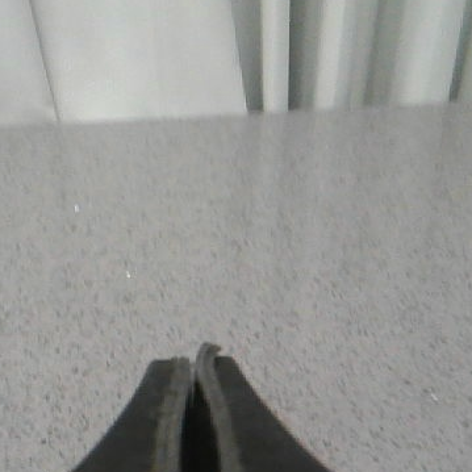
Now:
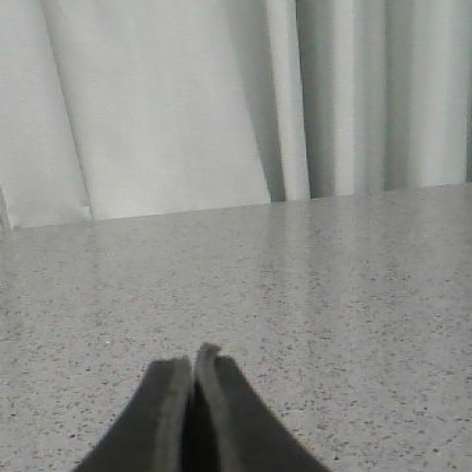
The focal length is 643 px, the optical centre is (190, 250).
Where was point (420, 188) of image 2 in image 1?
[401, 107]
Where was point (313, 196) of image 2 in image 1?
[291, 108]
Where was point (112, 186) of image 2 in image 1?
[79, 84]
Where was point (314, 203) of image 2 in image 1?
[293, 117]
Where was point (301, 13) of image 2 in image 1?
out of view
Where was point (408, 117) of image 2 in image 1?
[399, 24]
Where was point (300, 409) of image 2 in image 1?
hidden
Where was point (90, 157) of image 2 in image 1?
[55, 51]
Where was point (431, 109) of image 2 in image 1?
[425, 18]
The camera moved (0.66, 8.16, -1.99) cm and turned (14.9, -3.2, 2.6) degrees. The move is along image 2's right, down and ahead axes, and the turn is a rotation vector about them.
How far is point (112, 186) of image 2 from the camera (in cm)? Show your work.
In image 1: (79, 84)
Lens distortion: small
Corrected for the turn = (79, 84) rotated by (-14.9, 3.2, -2.6) degrees = (115, 260)
Parallax in y = 260 - 186 = 74 px
Pixels from centre = 260 - 250 = 10 px
Depth = (focal length * move down - pixels from centre * move ahead) / parallax = (643 * 8.16 - 10 * (-1.99)) / 74 = (5246.88 - (-19.9)) / 74 = 5266.78 / 74 = 71.2 cm
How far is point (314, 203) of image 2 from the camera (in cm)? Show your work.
In image 1: (293, 117)
Lens distortion: small
Corrected for the turn = (293, 117) rotated by (-14.9, 3.2, -2.6) degrees = (326, 280)
Parallax in y = 280 - 203 = 77 px
Pixels from centre = 280 - 250 = 30 px
Depth = (focal length * move down - pixels from centre * move ahead) / parallax = (643 * 8.16 - 30 * (-1.99)) / 77 = (5246.88 - (-59.7)) / 77 = 5306.58 / 77 = 68.9 cm
